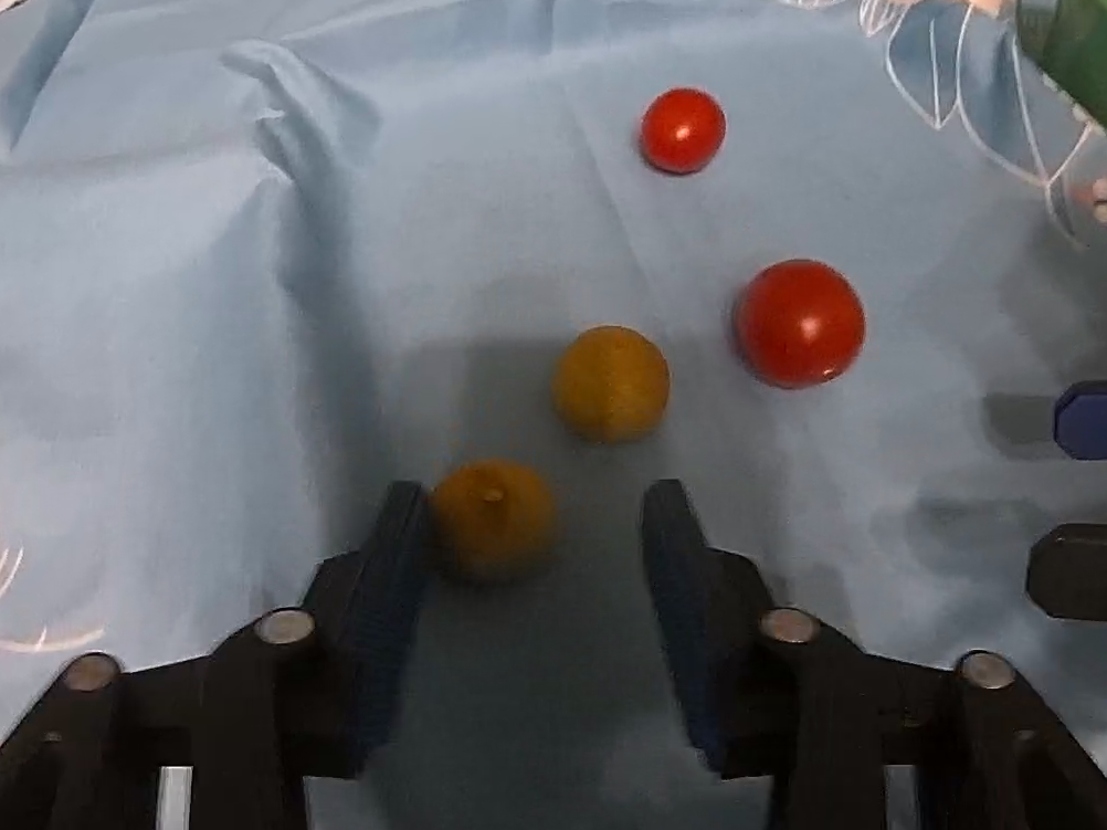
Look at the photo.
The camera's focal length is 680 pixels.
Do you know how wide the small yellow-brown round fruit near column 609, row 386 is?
Roughly 2.6 centimeters.

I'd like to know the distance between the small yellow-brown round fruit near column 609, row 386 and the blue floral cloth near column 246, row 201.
About 10.3 centimeters apart.

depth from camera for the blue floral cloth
Depth: 16.3 centimeters.

